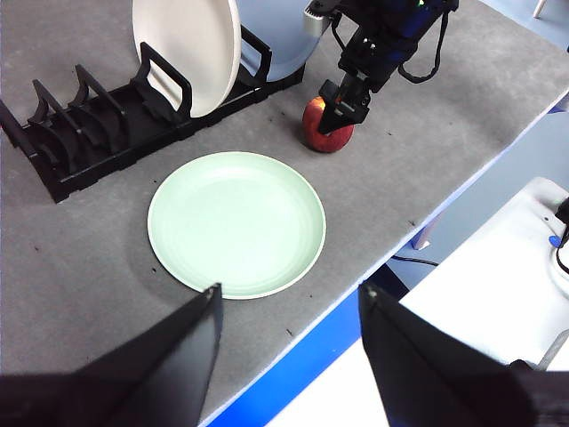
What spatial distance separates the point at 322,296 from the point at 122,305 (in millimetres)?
209

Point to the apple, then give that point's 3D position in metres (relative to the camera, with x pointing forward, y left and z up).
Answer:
[332,141], at (0.552, -0.057, 0.099)

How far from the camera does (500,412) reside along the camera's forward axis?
6.2cm

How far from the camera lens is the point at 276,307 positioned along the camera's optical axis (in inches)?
17.00

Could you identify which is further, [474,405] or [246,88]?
[246,88]

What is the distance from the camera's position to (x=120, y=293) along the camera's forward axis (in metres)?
0.418

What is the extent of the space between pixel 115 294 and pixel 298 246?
201 millimetres

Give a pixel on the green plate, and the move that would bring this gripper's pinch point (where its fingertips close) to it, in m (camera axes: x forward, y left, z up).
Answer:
(236, 221), offset (0.344, 0.064, 0.017)

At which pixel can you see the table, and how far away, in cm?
(72, 267), 42.6 cm

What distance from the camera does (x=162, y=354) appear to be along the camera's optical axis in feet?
0.284

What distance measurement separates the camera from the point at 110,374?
0.255 feet

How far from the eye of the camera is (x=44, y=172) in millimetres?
427

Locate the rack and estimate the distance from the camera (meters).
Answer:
[98,133], 0.508 meters

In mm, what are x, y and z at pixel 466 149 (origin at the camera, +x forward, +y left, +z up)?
(612, -264, 97)

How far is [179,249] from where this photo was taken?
0.447 metres

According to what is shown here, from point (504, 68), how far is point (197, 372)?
0.826 metres

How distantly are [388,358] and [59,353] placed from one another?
37.4cm

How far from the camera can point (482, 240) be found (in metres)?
0.525

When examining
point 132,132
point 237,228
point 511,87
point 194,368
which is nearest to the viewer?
point 194,368

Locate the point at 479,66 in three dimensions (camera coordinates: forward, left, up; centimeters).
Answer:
(74.1, -34.4, 27.0)

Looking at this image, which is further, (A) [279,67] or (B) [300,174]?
(A) [279,67]
